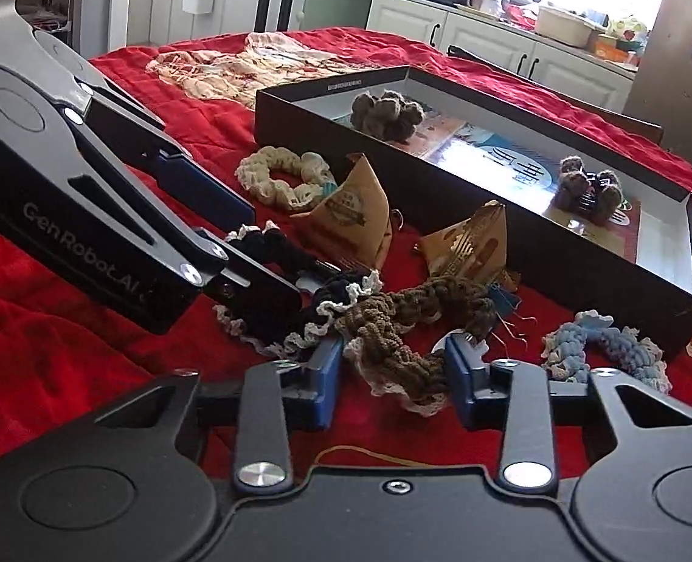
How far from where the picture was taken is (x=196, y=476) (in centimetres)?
5.8

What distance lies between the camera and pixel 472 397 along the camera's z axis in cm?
9.5

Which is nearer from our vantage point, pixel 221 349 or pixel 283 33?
pixel 221 349

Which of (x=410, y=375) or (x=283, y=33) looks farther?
(x=283, y=33)

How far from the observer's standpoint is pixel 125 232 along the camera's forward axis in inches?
3.87

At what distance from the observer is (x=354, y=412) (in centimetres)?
15.6

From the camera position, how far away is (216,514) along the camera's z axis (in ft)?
0.169

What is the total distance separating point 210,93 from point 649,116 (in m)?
1.333

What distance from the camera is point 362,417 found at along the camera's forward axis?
155mm

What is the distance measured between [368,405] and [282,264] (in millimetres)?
67

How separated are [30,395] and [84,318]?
0.045 meters

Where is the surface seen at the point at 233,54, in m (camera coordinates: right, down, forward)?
(-0.149, -0.279, 0.508)

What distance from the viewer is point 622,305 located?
203 millimetres

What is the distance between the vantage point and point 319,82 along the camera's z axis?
0.346 metres

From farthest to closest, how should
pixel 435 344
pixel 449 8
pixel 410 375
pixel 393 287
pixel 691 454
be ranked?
pixel 449 8, pixel 393 287, pixel 435 344, pixel 410 375, pixel 691 454

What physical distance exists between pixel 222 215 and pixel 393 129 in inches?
7.71

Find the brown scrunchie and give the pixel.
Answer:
[405, 331]

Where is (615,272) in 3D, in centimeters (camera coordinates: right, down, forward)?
(13.4, -0.2, 19.9)
